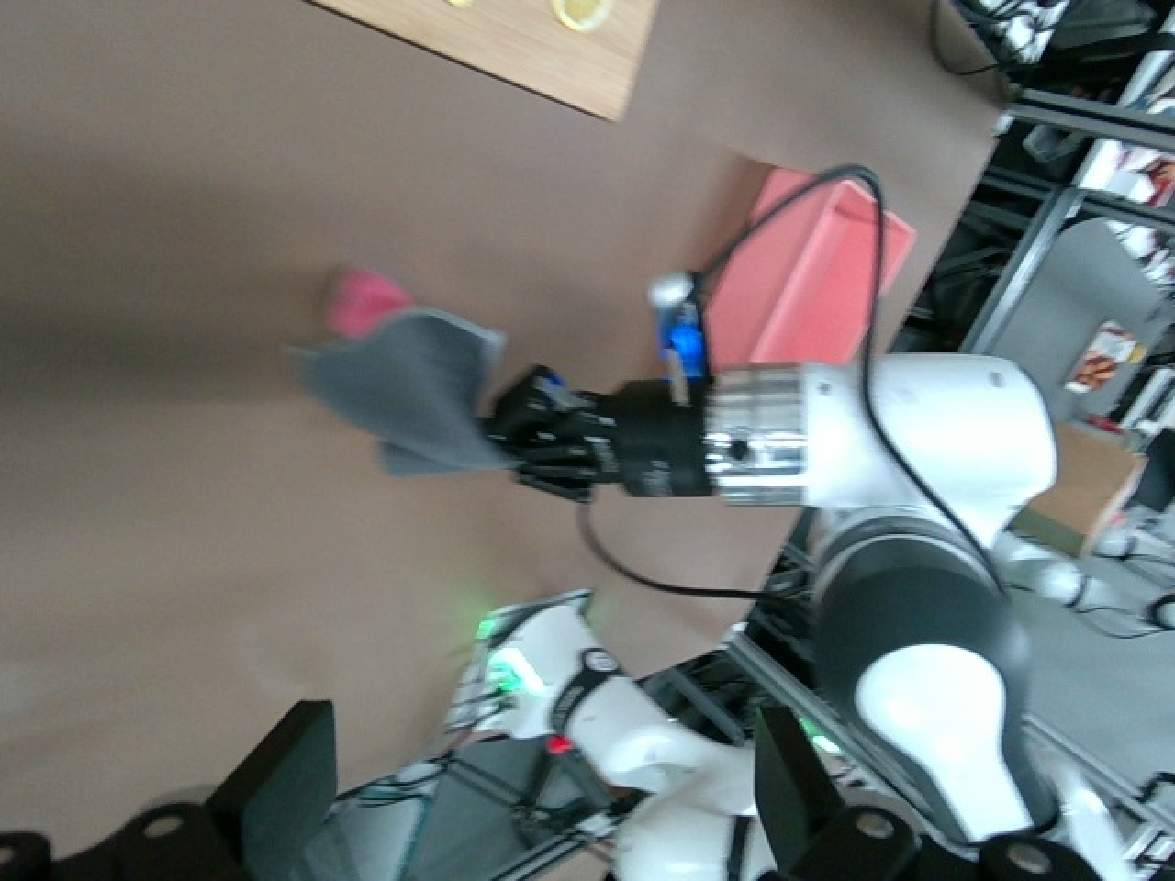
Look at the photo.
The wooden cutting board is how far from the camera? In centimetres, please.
57.2
